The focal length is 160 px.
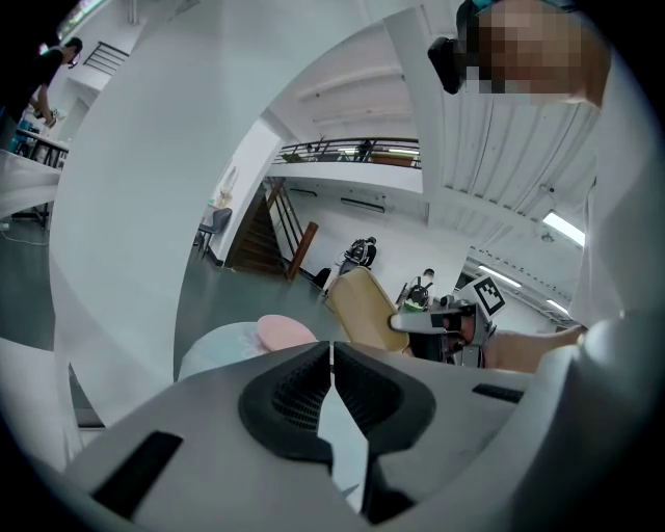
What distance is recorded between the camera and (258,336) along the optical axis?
51.0 cm

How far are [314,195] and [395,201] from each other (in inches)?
95.87

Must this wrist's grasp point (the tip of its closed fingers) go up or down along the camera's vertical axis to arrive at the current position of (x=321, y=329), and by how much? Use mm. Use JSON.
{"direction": "down", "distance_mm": 701}

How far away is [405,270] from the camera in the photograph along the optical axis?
3.174 meters

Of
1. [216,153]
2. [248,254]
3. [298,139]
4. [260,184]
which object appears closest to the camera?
[216,153]

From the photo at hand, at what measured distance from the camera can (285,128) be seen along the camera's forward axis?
4.934m

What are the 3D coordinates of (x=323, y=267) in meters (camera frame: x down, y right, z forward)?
(0.050, -0.209, 4.202)

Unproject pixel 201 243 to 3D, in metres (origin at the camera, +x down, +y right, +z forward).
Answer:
(-0.349, -2.059, 2.055)

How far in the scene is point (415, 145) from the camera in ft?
8.356

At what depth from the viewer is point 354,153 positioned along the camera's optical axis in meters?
3.329

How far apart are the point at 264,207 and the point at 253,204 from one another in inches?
83.78

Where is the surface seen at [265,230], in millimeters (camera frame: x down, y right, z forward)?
(-814, -1505, 3387)

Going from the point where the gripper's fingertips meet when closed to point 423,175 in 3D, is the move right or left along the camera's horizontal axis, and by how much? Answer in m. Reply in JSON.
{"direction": "right", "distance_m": 1.228}

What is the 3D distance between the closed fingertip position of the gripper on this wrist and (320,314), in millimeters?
2209

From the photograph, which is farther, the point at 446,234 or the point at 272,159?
the point at 446,234

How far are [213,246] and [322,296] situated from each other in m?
2.114

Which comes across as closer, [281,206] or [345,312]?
[345,312]

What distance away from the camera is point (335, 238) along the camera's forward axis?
4.182m

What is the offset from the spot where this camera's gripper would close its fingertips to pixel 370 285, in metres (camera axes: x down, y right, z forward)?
(-0.022, 0.054, 0.133)

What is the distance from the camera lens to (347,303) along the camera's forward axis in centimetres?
24.6

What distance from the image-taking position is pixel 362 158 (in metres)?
3.237

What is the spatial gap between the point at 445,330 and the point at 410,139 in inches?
151.53

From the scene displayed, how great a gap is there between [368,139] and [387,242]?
2466mm

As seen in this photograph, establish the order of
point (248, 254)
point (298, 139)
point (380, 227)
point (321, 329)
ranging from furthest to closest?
point (298, 139), point (380, 227), point (248, 254), point (321, 329)

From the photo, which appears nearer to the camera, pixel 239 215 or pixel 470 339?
pixel 470 339

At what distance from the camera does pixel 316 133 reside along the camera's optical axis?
18.599 ft

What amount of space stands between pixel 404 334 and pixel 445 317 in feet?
0.205
